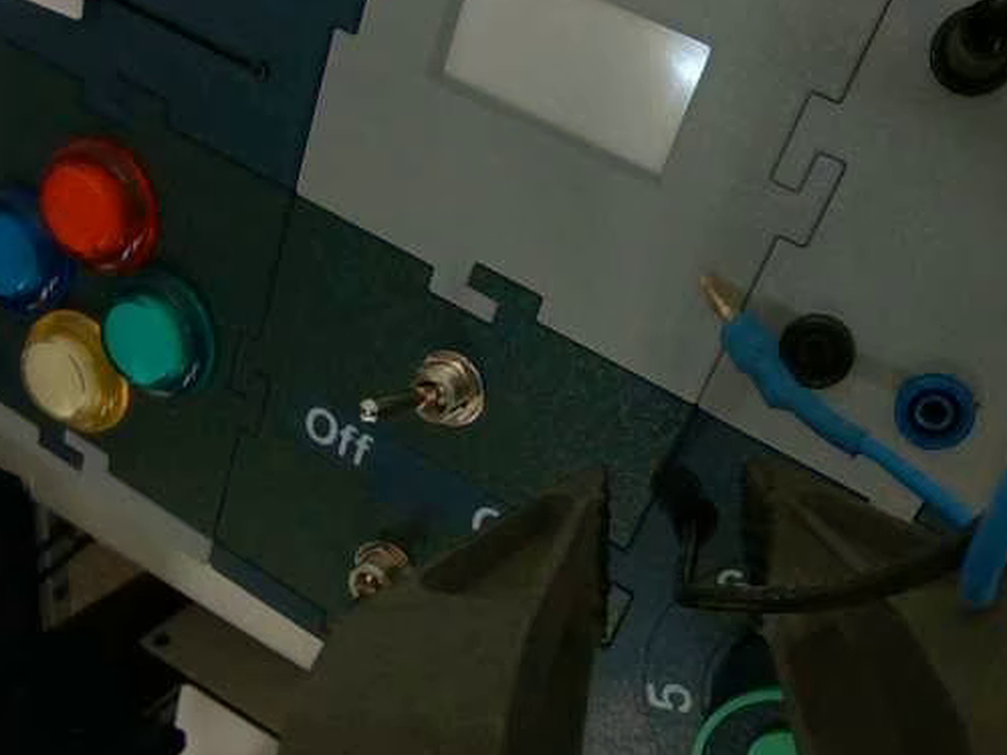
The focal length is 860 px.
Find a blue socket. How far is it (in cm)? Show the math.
Position in the image: (931, 406)
Opposite edges: (894, 412), (975, 412)
Size in pixels = 975 - 894 = 81 px
Real size ≈ 1.4 cm
Depth = focal length · real size / size in pixels = 860 · 1.4 / 81 = 14.9 cm
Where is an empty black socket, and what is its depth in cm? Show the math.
Position in the image: (818, 350)
Opposite edges: (790, 321), (846, 377)
Size in pixels = √((846 - 790)² + (377 - 321)²) = 79 px
Real size ≈ 1.4 cm
Depth = focal length · real size / size in pixels = 860 · 1.4 / 79 = 15.2 cm
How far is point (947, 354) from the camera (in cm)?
15.2
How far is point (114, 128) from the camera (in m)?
0.20
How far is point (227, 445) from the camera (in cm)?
21.7
